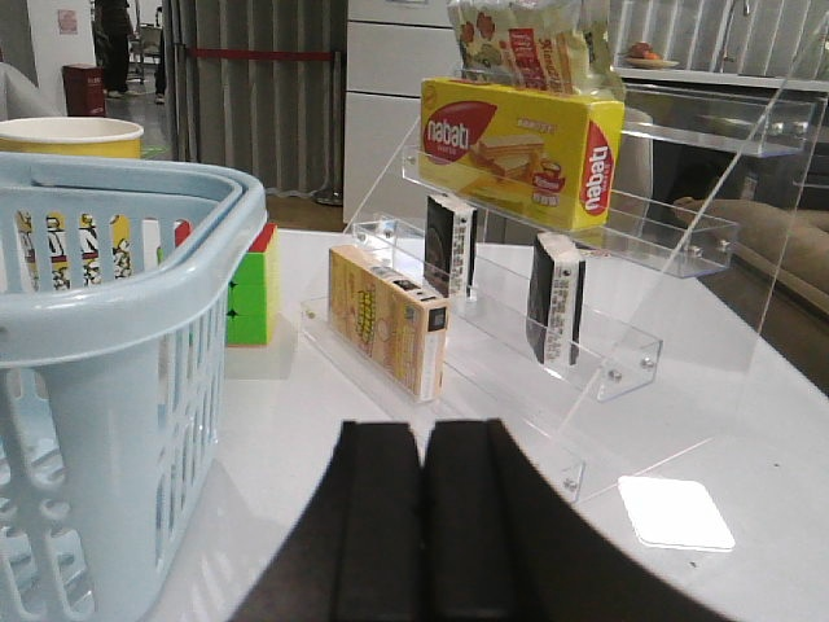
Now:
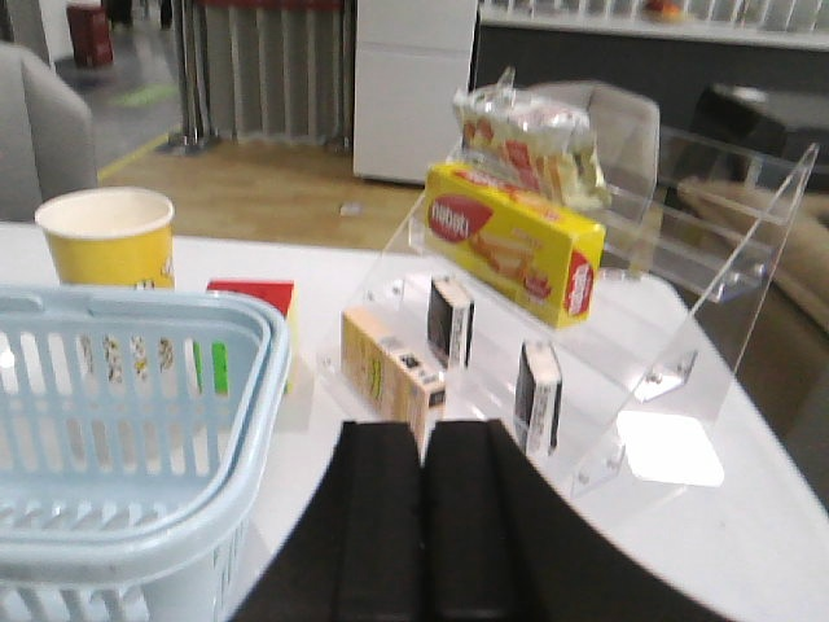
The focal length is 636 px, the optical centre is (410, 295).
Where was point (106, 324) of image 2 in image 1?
[50, 196]
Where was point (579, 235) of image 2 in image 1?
[596, 104]
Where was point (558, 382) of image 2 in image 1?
[581, 262]
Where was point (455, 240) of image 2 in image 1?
[453, 158]
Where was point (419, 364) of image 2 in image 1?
[416, 287]
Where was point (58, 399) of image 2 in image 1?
out of view
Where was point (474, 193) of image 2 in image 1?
[474, 93]
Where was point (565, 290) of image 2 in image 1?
[581, 177]
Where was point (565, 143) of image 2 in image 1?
[575, 16]
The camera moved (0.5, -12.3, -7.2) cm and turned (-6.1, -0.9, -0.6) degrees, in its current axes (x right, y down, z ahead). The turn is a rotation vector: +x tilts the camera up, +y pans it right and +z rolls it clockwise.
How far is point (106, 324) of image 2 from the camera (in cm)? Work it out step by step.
In image 1: (50, 196)
Lens distortion: small
Corrected for the turn = (50, 196) rotated by (6.1, 0.9, 0.6) degrees = (56, 123)
Shift in y = 123 − 324 = -201 px
Pixels from centre = 123 − 295 = -172 px
Depth = (focal length × move down − pixels from centre × move ahead) / shift = (636 × (-12.3) − (-172) × (-7.2)) / (-201) = (-7822.8 − 1238.4) / (-201) = -9061.2 / (-201) = 45.1 cm
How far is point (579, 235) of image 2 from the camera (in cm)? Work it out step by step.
In image 1: (596, 104)
Lens distortion: small
Corrected for the turn = (596, 104) rotated by (6.1, 0.9, 0.6) degrees = (617, 28)
Shift in y = 28 − 235 = -207 px
Pixels from centre = 28 − 295 = -267 px
Depth = (focal length × move down − pixels from centre × move ahead) / shift = (636 × (-12.3) − (-267) × (-7.2)) / (-207) = (-7822.8 − 1922.4) / (-207) = -9745.2 / (-207) = 47.1 cm
